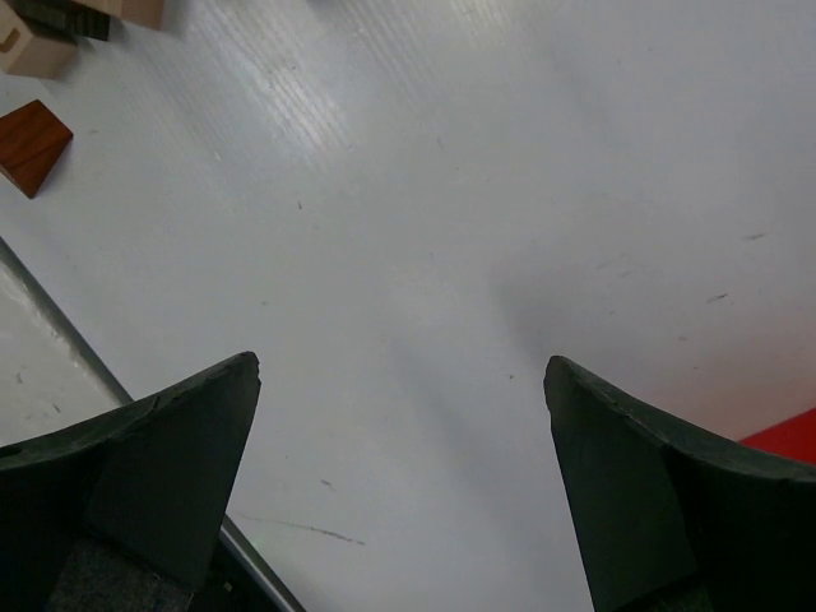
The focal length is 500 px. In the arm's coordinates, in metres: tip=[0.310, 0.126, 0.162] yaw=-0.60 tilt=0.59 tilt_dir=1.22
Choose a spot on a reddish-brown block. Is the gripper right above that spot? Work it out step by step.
Reddish-brown block: pixel (35, 137)
Where the gripper would land: (453, 257)
Error right in the picture ≈ -0.251 m
Error up in the picture ≈ 0.067 m
Picture right, in the arm's axes = (cos(yaw), sin(yaw)) = (cos(-0.60), sin(-0.60)) = (0.825, -0.565)
Picture up, in the arm's axes = (-sin(yaw), cos(yaw)) = (0.565, 0.825)
Move = error right · picture right + error up · picture up = -0.251 · (0.825, -0.565) + 0.067 · (0.565, 0.825) = (-0.169, 0.197) m
New position = tip + move = (0.310, 0.126) + (-0.169, 0.197) = (0.141, 0.323) m
Distance to move = √((-0.169)² + 0.197²) = 0.260 m
Lined up (within 0.02 m)? 0.260 ≥ 0.02, so no
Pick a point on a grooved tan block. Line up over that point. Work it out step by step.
Grooved tan block: pixel (32, 51)
Where the gripper would land: (453, 257)
Error right in the picture ≈ -0.229 m
Error up in the picture ≈ 0.111 m
Picture right, in the arm's axes = (cos(yaw), sin(yaw)) = (cos(-0.60), sin(-0.60)) = (0.825, -0.565)
Picture up, in the arm's axes = (-sin(yaw), cos(yaw)) = (0.565, 0.825)
Move = error right · picture right + error up · picture up = -0.229 · (0.825, -0.565) + 0.111 · (0.565, 0.825) = (-0.126, 0.221) m
New position = tip + move = (0.310, 0.126) + (-0.126, 0.221) = (0.184, 0.347) m
Distance to move = √((-0.126)² + 0.221²) = 0.254 m
Already lined up (within 0.02 m)? 0.254 ≥ 0.02, so no
